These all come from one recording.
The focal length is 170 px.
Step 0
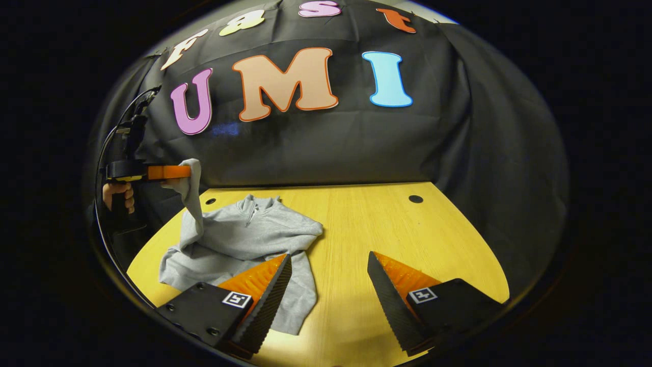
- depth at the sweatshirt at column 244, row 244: 34.0cm
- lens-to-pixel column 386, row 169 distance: 60.7cm
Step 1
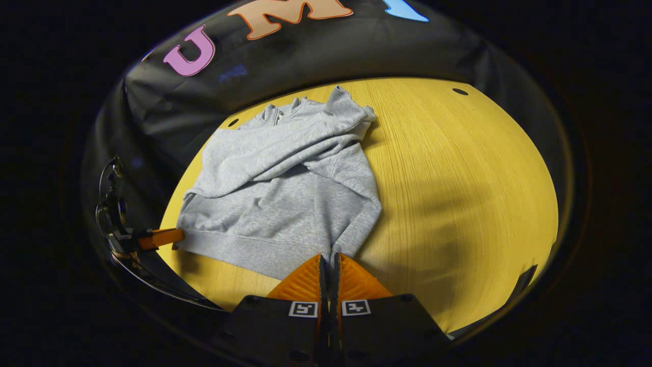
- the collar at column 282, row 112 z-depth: 38.5cm
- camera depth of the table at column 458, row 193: 16.5cm
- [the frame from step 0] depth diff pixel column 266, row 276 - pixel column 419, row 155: -47.1cm
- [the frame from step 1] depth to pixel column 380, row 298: 6.5cm
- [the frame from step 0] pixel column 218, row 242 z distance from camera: 32.2cm
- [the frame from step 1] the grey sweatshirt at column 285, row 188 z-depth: 22.6cm
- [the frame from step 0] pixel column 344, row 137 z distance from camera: 56.1cm
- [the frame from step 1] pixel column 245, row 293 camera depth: 15.4cm
